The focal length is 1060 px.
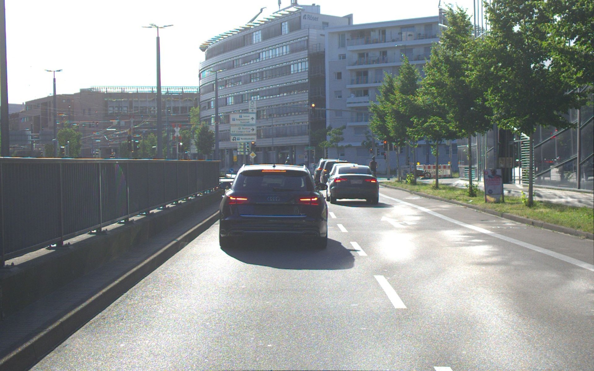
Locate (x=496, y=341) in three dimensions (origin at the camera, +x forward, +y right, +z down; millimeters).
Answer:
(8475, 1610, 1268)

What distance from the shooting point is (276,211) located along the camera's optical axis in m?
16.8

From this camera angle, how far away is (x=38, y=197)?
10689 mm

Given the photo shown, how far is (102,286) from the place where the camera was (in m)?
10.6

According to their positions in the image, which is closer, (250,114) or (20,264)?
(20,264)

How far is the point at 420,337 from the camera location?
8.69 meters

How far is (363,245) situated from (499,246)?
220 cm

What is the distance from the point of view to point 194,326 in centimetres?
906

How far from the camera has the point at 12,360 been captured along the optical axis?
7.15 m

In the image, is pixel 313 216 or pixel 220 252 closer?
pixel 220 252

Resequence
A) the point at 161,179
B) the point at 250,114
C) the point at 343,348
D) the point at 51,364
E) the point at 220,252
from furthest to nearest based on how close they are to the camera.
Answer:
the point at 250,114, the point at 161,179, the point at 220,252, the point at 343,348, the point at 51,364

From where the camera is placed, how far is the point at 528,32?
30.6m

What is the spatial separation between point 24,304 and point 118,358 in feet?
6.02

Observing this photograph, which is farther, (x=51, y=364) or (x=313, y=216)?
(x=313, y=216)

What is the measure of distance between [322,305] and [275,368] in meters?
2.98

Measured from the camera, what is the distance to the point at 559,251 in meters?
16.4

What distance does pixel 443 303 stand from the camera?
10.6 m

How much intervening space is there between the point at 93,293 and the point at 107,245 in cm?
345

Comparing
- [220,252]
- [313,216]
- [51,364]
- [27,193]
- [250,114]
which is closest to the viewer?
[51,364]

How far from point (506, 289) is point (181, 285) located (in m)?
3.62

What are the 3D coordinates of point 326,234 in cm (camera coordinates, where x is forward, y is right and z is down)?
(1751, 52, 86)

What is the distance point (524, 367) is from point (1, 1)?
120ft

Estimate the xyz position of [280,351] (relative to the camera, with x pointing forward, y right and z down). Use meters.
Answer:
(8.04, -0.11, 1.28)
